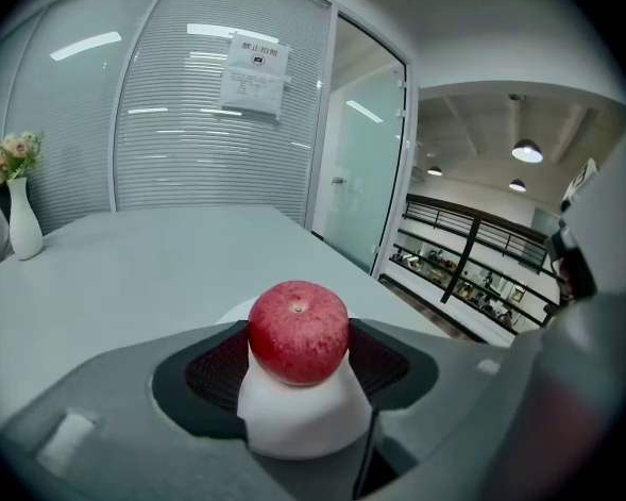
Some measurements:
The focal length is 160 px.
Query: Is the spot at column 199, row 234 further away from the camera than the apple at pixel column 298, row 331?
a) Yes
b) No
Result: a
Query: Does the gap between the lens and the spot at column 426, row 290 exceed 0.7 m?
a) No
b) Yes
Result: b
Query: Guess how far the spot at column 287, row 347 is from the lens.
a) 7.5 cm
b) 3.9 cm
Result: a
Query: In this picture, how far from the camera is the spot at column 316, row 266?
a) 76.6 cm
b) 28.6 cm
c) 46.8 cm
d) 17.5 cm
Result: b
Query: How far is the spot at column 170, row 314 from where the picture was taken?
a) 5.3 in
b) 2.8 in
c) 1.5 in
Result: a
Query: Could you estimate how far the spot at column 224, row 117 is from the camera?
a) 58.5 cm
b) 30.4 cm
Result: a
